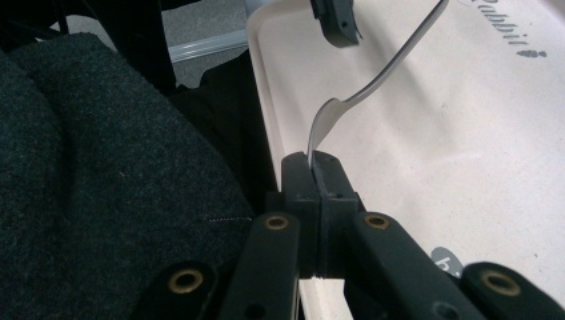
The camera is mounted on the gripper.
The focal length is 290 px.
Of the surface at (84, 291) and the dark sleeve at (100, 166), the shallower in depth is the surface at (84, 291).
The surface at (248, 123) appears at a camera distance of 297mm.
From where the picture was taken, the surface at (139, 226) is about 200mm away.
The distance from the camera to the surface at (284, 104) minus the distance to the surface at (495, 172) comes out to 46mm.
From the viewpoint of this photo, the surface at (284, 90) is 239mm away.
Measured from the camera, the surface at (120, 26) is 346mm away.
